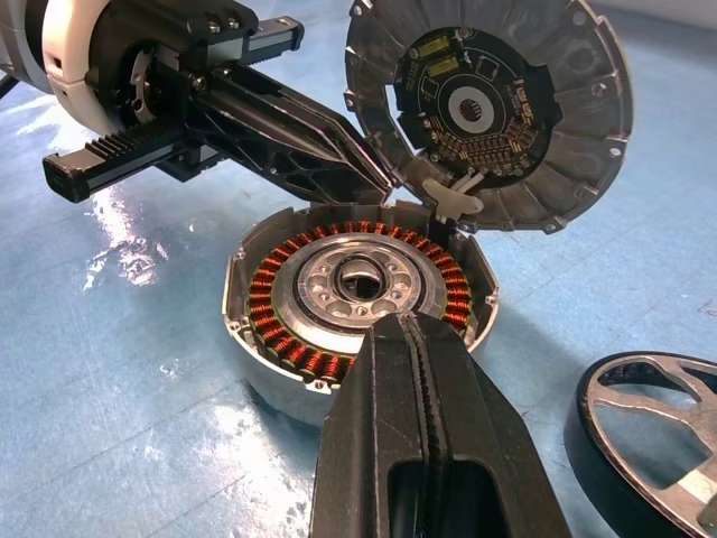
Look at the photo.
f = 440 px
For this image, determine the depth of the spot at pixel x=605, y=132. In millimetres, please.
112 millimetres.

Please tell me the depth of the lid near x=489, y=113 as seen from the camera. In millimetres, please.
135 millimetres.

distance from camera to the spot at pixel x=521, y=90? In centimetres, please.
12.3 centimetres.

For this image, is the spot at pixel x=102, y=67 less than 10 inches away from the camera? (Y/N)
Y.

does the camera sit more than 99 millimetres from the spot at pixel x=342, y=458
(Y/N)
N.

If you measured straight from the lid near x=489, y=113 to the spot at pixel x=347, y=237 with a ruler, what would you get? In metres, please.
0.069 metres.

